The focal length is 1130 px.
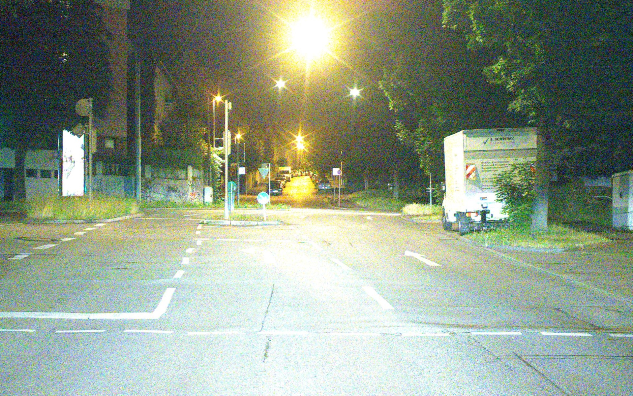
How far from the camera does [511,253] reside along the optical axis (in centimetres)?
2496

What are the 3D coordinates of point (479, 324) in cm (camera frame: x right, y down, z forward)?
(184, 144, 1255)

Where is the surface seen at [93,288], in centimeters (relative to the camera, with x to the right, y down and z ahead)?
(-312, 132, 1595)

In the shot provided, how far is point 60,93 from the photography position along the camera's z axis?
158 feet

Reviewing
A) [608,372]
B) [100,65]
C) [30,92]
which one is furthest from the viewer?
[100,65]

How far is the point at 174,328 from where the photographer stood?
1188 centimetres

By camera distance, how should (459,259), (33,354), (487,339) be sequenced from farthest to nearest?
(459,259)
(487,339)
(33,354)

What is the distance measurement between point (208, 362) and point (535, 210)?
20408 millimetres

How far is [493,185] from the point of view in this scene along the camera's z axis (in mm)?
31522

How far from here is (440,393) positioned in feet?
27.6

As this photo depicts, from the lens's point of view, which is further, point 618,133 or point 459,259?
point 618,133

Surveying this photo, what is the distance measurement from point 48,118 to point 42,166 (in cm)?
1507

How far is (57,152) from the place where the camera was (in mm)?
63954

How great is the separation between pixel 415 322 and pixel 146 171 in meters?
57.6

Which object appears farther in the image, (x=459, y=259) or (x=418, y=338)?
(x=459, y=259)

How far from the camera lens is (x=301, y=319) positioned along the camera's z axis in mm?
12776

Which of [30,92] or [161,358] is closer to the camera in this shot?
[161,358]

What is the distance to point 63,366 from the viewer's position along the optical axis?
30.7 ft

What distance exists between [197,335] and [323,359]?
1982 mm

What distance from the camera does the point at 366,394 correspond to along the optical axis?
8297 millimetres

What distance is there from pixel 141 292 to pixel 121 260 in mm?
6091

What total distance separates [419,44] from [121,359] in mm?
37492

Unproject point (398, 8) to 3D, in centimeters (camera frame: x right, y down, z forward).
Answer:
(335, -733, 4499)
